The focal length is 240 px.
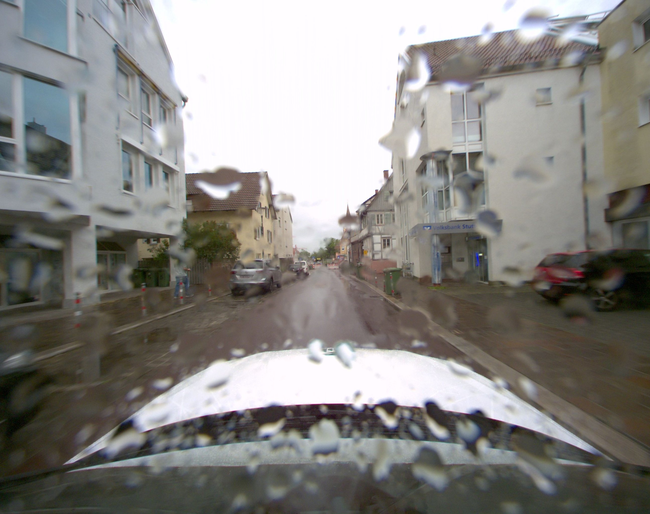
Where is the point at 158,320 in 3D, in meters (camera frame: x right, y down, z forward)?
(-4.49, 1.68, 6.37)

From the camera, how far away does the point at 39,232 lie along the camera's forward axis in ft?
31.2

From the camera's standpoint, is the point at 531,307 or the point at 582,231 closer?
the point at 531,307

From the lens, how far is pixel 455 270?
13.3 metres

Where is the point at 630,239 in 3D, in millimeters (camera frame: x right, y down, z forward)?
(12128, -630, 9797)

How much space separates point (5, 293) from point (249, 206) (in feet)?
51.4

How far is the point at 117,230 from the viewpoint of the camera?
428 inches

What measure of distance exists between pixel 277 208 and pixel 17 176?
94.5 feet

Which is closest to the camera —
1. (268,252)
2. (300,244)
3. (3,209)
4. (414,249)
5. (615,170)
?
(3,209)

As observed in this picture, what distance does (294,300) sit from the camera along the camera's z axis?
885cm

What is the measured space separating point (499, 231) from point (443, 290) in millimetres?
3654

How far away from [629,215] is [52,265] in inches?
899

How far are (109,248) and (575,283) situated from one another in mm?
18193

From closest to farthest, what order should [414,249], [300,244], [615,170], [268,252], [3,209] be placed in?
[3,209], [615,170], [414,249], [268,252], [300,244]

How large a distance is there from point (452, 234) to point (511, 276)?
141 inches

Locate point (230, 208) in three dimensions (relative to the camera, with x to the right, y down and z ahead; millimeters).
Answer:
(-8997, -4232, 22160)

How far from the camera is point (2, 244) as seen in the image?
8142mm

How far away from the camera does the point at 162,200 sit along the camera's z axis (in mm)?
12592

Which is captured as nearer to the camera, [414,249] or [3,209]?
[3,209]

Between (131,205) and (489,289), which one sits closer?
(489,289)

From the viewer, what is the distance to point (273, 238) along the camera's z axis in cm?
3422

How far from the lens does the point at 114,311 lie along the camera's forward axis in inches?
287

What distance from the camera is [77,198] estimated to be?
22.4 feet
